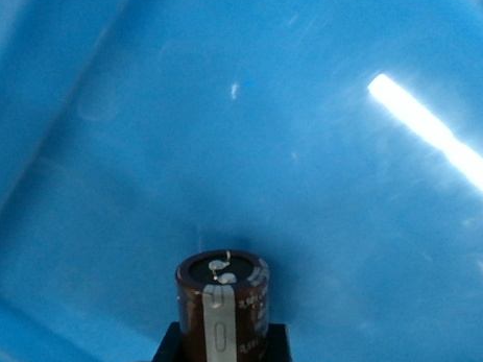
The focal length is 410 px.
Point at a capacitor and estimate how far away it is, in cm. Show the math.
Position in the image: (222, 284)
Endpoints: (182, 330), (266, 330)
Apparent span = 266 − 182 = 84 px
Physical span ≈ 2.6 cm
Distance from the camera = focal length × physical span ÷ apparent span = 410 × 2.6 ÷ 84 = 12.7 cm
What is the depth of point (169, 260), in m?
0.149
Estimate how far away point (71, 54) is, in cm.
11.3
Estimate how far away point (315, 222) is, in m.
0.143
